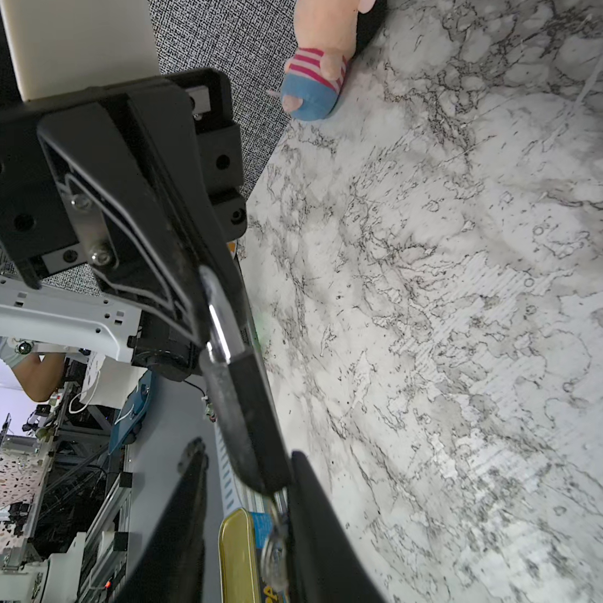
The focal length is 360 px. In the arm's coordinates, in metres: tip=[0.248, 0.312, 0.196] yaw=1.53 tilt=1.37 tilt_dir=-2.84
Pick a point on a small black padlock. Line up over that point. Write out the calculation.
Small black padlock: pixel (239, 404)
Where the gripper would land: (578, 525)
Gap right in the picture ≈ 0.023 m (measured parallel to the ground, though from here the point appears left of the landing spot)
Gap up in the picture ≈ 0.006 m
Picture right, in the arm's axes = (cos(yaw), sin(yaw)) = (cos(1.53), sin(1.53)) = (0.041, 0.999)
Picture up, in the arm's axes = (-sin(yaw), cos(yaw)) = (-0.999, 0.041)
Move = gap right × picture right + gap up × picture up = 0.023 × (0.041, 0.999) + 0.006 × (-0.999, 0.041) = (-0.005, 0.023) m
Target = tip + move = (0.248, 0.312) + (-0.005, 0.023) = (0.243, 0.335) m
Length of the move = √((-0.005)² + 0.023²) = 0.024 m
Lined up before moving (within 0.02 m)? 0.024 ≥ 0.02, so no
